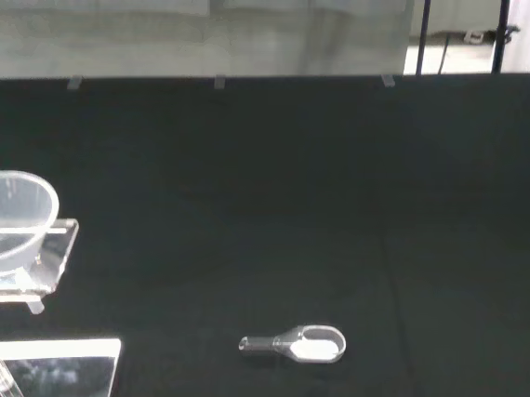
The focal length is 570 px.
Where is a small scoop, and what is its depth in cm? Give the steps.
Position in the image: (321, 344)
Edge pixels: (239, 344), (345, 344)
Apparent size = 345 - 239 = 106 px
Real size ≈ 10.6 cm
Distance from the camera = focal length * real size / apparent size = 570 * 10.6 / 106 = 57.0 cm
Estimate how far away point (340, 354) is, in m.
0.567
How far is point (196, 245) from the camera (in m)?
0.681
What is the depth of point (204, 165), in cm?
80.4
